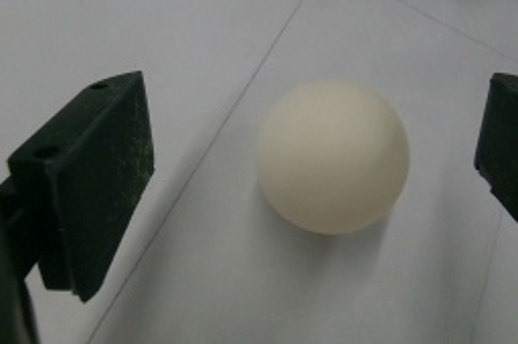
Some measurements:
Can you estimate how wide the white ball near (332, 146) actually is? I'd say 3.7 centimetres.
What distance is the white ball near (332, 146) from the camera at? Maybe 9.8 centimetres.
